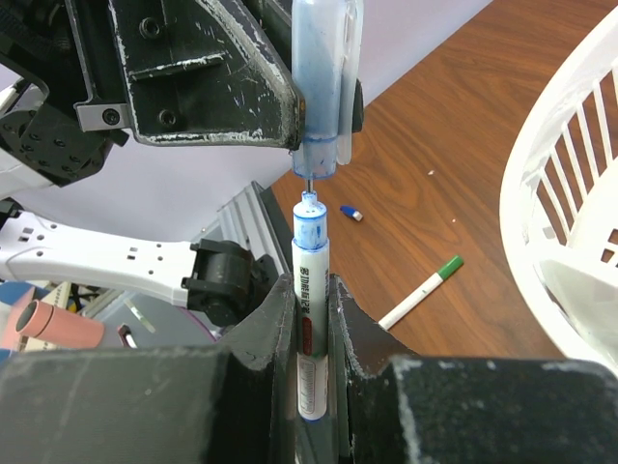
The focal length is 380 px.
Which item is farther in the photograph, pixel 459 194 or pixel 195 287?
pixel 459 194

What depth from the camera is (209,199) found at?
0.73 meters

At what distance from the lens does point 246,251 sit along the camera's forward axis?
466 mm

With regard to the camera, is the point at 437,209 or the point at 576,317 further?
the point at 437,209

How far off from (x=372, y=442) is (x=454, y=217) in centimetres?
43.6

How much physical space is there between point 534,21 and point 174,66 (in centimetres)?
61.7

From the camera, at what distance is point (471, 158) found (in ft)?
1.59

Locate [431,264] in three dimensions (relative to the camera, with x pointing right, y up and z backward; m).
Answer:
(0.133, -0.031, -0.443)

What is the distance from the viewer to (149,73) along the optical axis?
4.81 inches

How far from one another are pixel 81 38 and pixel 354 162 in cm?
50.3

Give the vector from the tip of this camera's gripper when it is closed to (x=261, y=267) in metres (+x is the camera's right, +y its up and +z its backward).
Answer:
(-0.084, -0.027, -0.435)

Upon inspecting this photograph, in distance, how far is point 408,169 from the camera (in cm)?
53.6

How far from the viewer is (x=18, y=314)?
216.6cm

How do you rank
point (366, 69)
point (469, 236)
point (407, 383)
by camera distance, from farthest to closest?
point (366, 69), point (469, 236), point (407, 383)

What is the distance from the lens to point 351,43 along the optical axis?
0.09 metres

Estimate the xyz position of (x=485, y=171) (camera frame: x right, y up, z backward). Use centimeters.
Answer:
(20.7, 8.2, -46.5)

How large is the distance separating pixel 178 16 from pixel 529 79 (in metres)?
0.52

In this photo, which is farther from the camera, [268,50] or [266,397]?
[268,50]

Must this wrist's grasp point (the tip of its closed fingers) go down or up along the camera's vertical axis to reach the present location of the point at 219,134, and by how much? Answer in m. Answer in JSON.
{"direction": "up", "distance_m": 0.049}

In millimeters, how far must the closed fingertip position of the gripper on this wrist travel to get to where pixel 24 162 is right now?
227

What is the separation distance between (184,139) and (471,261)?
0.37 m

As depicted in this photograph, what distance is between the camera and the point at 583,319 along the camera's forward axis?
0.30 m

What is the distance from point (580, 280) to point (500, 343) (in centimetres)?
11.7

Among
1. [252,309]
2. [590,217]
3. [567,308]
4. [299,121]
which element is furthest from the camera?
[252,309]

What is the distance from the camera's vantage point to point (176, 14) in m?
0.11

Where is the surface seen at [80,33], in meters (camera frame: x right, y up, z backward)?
(-0.080, 0.069, -0.126)

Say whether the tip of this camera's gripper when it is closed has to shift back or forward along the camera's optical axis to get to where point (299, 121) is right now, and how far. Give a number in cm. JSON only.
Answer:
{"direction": "back", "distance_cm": 5.9}
